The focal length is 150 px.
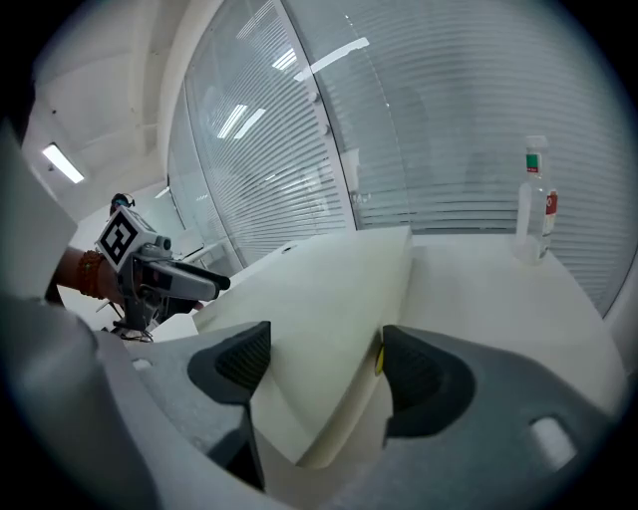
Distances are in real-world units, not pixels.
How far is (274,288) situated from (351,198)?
37.0cm

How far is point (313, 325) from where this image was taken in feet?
0.339

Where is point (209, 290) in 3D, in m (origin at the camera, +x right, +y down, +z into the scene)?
(-0.132, 0.048, 0.153)

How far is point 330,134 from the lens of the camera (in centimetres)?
36.1

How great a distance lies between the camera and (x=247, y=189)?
725 mm

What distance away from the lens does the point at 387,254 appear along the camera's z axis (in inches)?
5.79

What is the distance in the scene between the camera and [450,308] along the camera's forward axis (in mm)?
152

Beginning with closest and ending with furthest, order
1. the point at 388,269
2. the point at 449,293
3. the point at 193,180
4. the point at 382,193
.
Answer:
the point at 388,269, the point at 449,293, the point at 382,193, the point at 193,180

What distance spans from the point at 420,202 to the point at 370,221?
0.499 feet

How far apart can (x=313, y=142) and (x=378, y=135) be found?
8.12 inches

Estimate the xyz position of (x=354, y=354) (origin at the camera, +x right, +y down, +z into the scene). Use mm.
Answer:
(20, 62, 78)

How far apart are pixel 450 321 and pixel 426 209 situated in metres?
0.299

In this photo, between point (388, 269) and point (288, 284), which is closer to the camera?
point (388, 269)

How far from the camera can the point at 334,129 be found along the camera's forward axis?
359mm

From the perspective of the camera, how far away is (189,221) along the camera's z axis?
6.764ft

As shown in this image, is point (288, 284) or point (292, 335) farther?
point (288, 284)

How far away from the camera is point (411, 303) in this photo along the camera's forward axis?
0.611 feet
